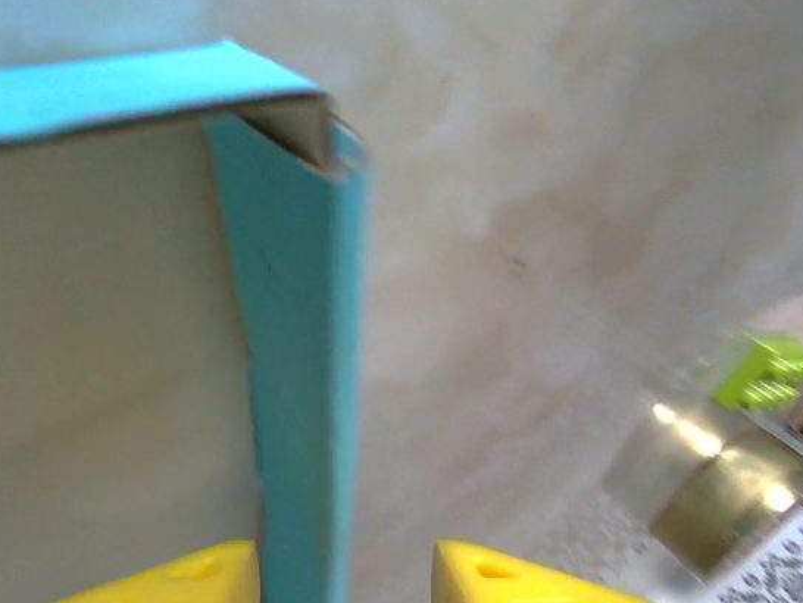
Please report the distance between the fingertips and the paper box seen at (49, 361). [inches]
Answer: Around 2.2 in, I'd say.
